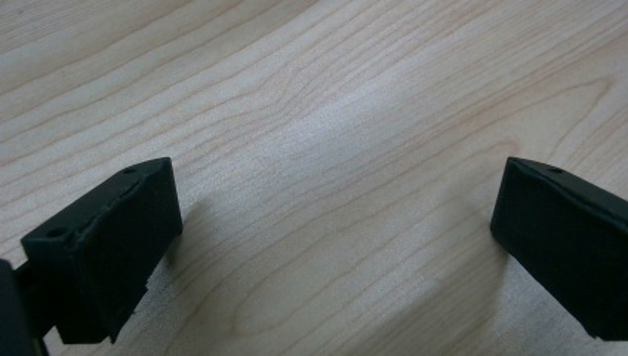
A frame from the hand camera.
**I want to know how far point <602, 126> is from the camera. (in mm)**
approx. 114 millimetres

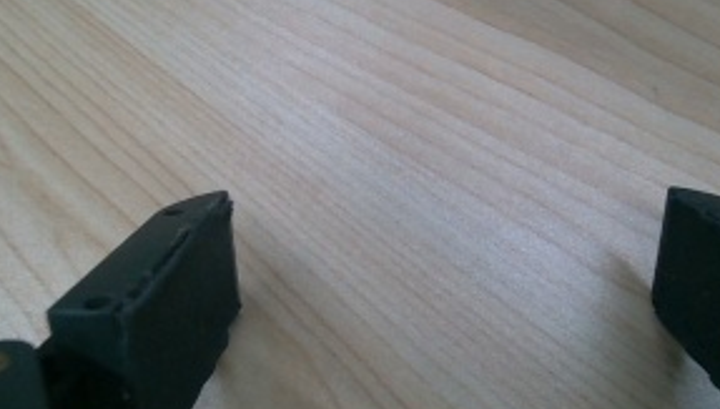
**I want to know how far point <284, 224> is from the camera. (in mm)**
approx. 111 millimetres

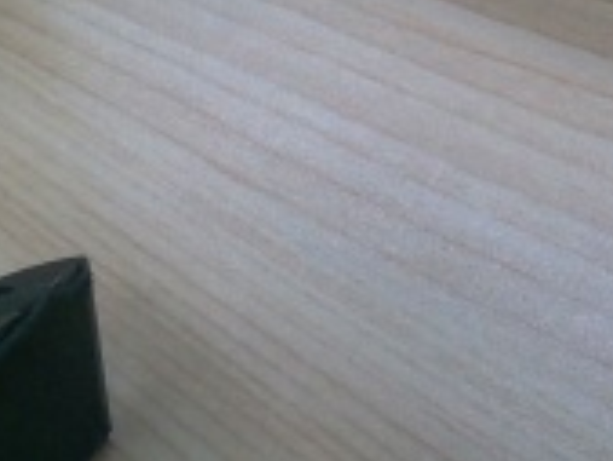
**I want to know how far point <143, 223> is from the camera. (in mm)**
approx. 114 millimetres

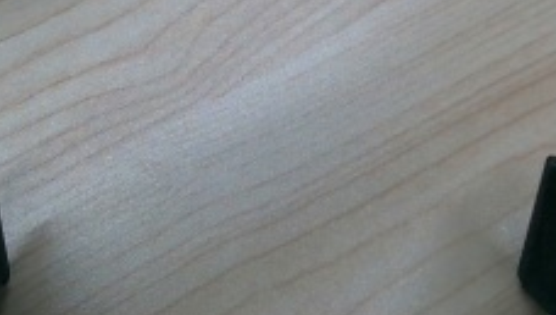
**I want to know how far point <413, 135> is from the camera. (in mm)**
approx. 114 millimetres

